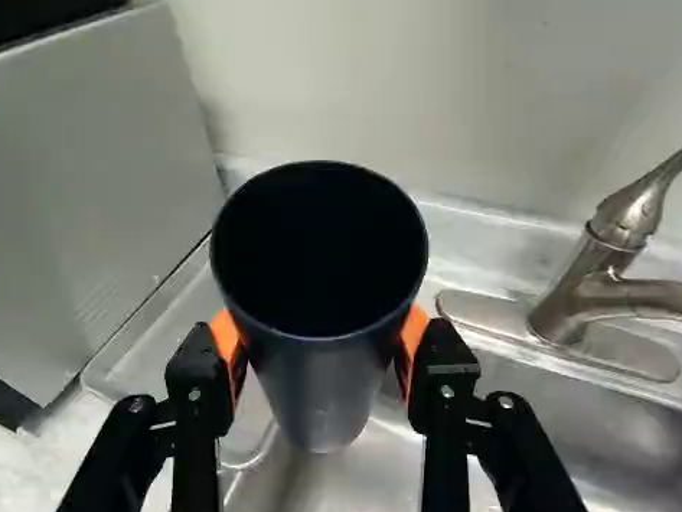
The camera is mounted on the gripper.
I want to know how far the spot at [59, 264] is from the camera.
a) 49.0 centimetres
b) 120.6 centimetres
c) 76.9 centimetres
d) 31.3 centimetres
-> d
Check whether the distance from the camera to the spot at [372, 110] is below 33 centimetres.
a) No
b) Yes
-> a
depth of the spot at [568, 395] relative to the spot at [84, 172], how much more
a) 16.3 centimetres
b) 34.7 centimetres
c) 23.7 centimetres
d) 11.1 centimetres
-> d
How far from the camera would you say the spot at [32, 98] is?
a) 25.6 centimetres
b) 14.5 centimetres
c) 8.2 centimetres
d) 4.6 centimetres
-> a
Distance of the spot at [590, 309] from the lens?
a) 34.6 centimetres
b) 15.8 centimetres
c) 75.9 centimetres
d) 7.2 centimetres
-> a
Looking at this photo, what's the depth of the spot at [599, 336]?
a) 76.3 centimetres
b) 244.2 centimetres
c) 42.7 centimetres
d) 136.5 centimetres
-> c
